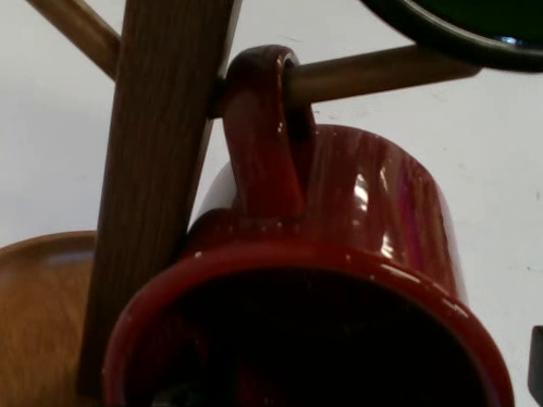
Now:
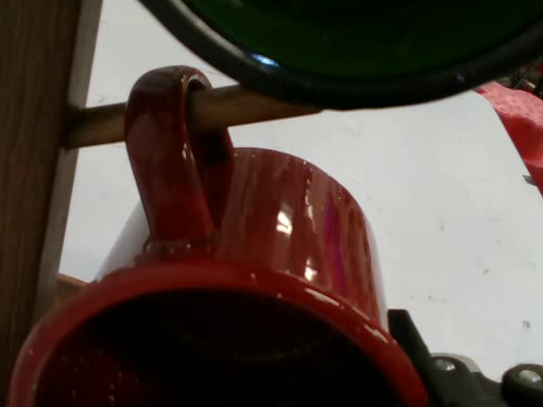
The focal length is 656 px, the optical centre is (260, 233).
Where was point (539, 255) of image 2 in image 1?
out of view
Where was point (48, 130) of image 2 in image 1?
[197, 100]
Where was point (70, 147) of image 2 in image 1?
[211, 117]
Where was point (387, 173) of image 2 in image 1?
[477, 140]
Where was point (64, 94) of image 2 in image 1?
[216, 65]
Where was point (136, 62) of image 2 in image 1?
hidden
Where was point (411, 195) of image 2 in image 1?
[503, 163]
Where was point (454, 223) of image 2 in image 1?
out of view
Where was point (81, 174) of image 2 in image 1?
hidden
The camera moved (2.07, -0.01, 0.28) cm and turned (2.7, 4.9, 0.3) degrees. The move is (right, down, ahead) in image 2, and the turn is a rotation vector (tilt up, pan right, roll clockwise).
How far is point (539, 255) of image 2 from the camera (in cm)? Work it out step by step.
In image 1: out of view, so can't triangulate
Depth ≈ 48.2 cm
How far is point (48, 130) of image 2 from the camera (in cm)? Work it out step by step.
In image 1: (197, 100)
Lens distortion: small
Without the rotation = (197, 100) rotated by (-2.7, -4.9, -0.3) degrees = (140, 131)
Shift in x = 140 - 48 = 92 px
Pixels from centre = 140 - 260 = -120 px
Depth = (focal length · move right - pixels from centre · move ahead) / shift = (656 · 2.07 - (-120) · 0.28) / 92 = (1357.92 - (-33.6)) / 92 = 1391.52 / 92 = 15.1 cm
